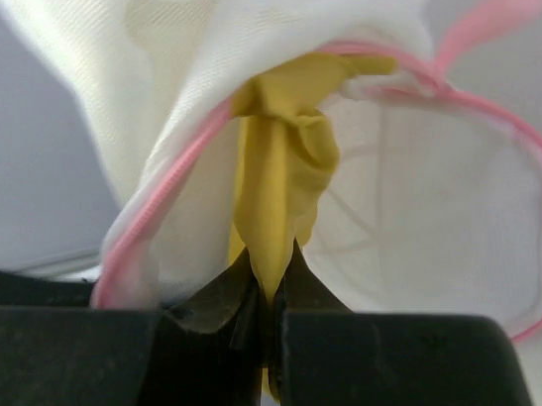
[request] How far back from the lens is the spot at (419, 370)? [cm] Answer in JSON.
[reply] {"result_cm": 3.0}
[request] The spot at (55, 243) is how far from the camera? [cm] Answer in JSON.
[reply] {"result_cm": 62.6}
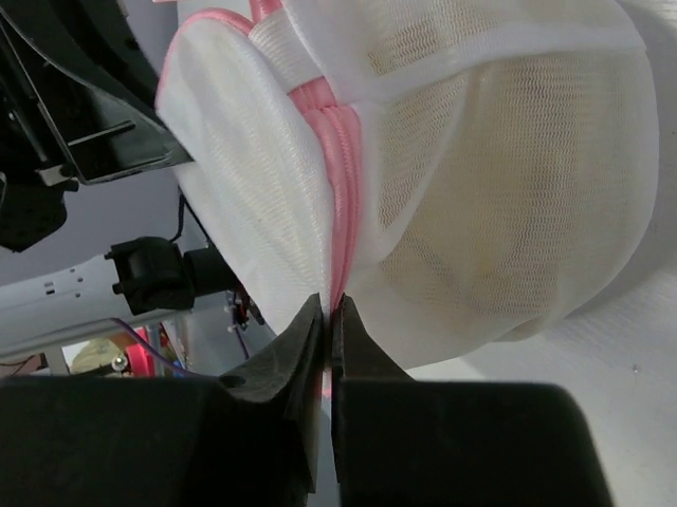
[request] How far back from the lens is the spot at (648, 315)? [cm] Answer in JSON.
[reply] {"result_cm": 17.3}
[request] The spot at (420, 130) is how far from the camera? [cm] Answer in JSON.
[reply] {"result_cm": 12.8}
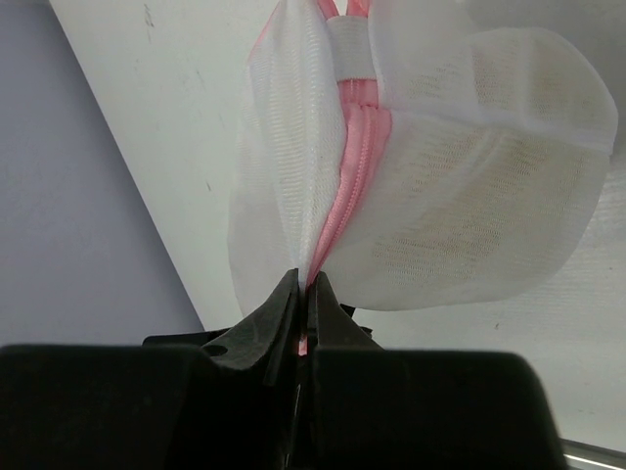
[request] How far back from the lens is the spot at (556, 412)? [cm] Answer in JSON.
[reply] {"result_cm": 31.9}
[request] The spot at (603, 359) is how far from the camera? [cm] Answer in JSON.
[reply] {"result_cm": 27.9}
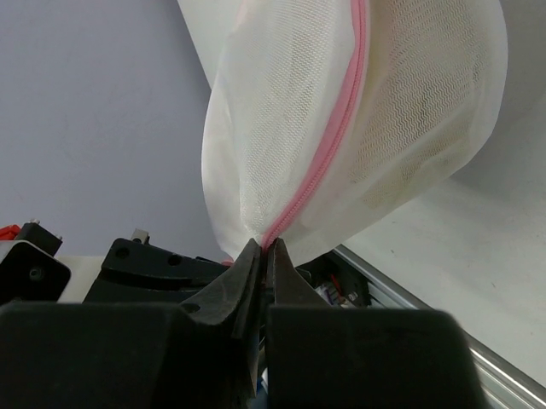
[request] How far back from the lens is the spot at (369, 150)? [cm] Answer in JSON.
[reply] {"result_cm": 13.5}
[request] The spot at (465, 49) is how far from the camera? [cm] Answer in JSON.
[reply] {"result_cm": 12.3}
